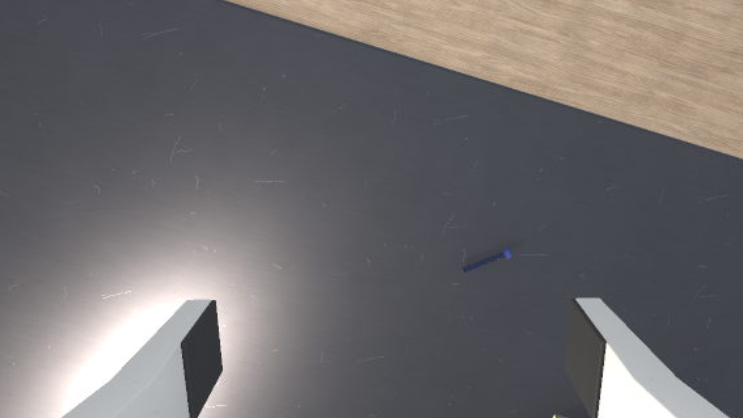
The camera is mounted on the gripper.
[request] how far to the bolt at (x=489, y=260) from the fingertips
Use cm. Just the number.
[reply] 28.7
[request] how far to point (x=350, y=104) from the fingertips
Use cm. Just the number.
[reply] 26.0
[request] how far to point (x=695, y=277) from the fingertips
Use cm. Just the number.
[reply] 39.7
